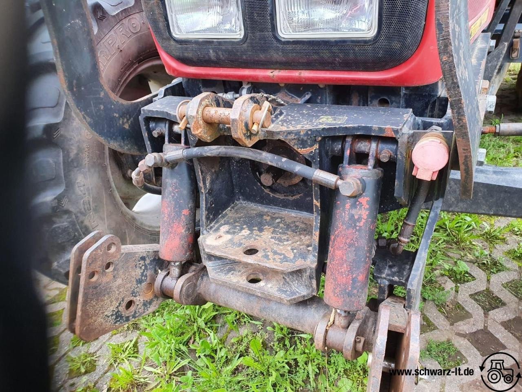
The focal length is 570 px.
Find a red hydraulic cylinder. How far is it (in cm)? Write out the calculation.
Pixel: (352, 240)
Endpoints: (342, 309), (363, 166)
Size in the image = √((363 - 342)² + (309 - 166)²) = 145 px
True size ≈ 28.9 cm
Distance = focal length · true size / size in the image = 570 · 28.9 / 145 = 113.6 cm
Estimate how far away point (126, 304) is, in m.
1.320
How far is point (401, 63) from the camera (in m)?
1.134
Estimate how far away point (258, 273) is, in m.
1.279
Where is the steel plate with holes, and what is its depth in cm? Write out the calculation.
Pixel: (262, 237)
Endpoints: (201, 235), (311, 241)
Size in the image = √((311 - 201)² + (241 - 235)²) = 110 px
True size ≈ 25.4 cm
Distance = focal length · true size / size in the image = 570 · 25.4 / 110 = 131.6 cm
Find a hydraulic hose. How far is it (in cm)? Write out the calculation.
Pixel: (249, 155)
Endpoints: (145, 158), (341, 180)
Size in the image = √((341 - 145)² + (180 - 158)²) = 197 px
True size ≈ 40.2 cm
Distance = focal length · true size / size in the image = 570 · 40.2 / 197 = 116.3 cm
